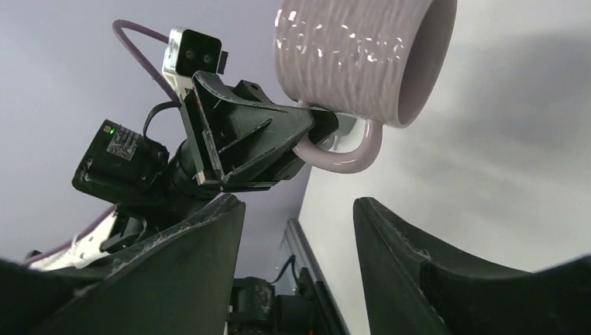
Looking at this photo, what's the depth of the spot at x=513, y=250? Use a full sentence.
From the viewpoint of this photo, the spot at x=513, y=250 is 23.4 cm away.
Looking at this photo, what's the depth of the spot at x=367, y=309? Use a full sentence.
From the viewpoint of this photo, the spot at x=367, y=309 is 12.3 cm away.
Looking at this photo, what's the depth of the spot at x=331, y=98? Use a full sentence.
From the viewpoint of this photo, the spot at x=331, y=98 is 20.4 cm away.
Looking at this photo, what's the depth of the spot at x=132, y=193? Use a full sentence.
From the viewpoint of this photo, the spot at x=132, y=193 is 30.5 cm away.
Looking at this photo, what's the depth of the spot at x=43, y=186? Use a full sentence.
From the viewpoint of this photo, the spot at x=43, y=186 is 69.9 cm away.
